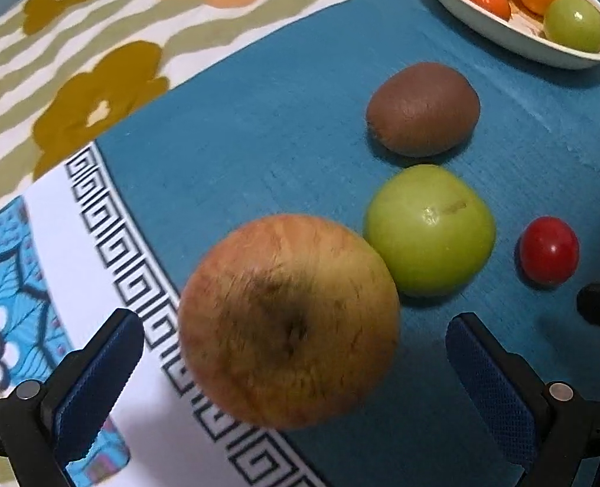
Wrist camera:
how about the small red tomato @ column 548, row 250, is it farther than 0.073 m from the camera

yes

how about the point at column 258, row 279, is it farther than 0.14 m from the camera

no

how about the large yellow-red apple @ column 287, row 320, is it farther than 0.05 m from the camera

yes

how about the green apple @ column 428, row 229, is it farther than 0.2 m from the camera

no

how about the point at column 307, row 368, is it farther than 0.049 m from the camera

yes

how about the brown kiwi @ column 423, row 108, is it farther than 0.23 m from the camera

no

